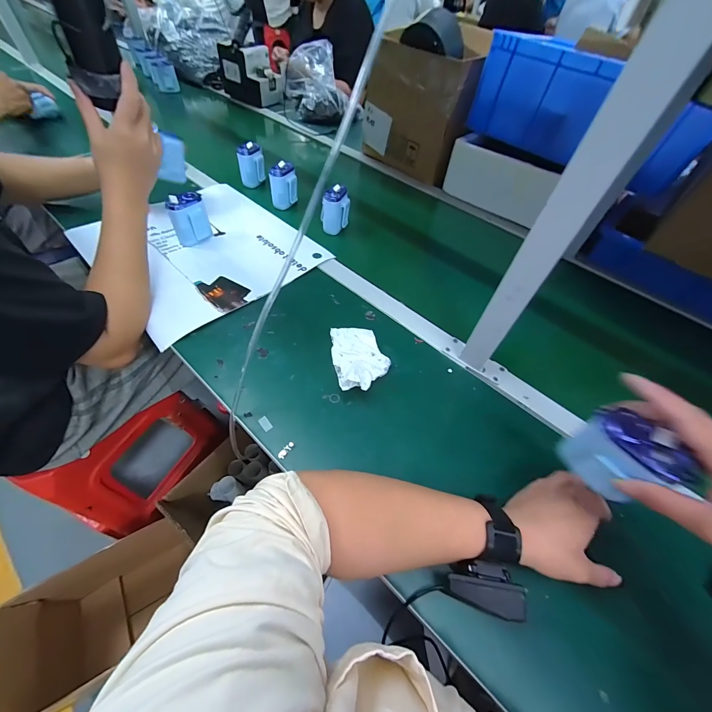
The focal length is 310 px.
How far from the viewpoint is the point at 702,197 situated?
523mm

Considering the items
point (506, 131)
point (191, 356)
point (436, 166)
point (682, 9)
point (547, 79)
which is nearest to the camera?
point (682, 9)

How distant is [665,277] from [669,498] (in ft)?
1.95

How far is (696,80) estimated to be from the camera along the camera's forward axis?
1.540 ft

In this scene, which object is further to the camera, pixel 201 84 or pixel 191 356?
pixel 201 84

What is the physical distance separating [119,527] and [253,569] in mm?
816

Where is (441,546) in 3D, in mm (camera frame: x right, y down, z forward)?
(80, 178, 288)

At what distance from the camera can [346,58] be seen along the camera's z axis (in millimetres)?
1457

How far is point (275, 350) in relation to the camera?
0.48m

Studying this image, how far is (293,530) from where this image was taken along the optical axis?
25.2 cm

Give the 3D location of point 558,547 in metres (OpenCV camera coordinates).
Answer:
(0.200, 0.189, 0.304)

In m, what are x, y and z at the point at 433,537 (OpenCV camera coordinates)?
(0.072, 0.169, 0.288)

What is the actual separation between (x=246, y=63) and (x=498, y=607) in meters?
1.55

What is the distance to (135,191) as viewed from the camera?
17.69 inches

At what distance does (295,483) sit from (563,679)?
362mm

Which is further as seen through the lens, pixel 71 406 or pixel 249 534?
pixel 71 406

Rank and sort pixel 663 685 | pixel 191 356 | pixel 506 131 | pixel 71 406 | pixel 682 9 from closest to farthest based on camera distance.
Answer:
pixel 682 9
pixel 663 685
pixel 191 356
pixel 71 406
pixel 506 131

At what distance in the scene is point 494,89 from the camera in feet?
2.28

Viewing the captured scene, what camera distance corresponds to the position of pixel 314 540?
0.865 feet

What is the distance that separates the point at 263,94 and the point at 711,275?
1.38m

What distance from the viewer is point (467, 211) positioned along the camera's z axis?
0.80 metres

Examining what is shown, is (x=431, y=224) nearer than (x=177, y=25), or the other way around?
(x=431, y=224)

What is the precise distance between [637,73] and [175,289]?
0.62 meters
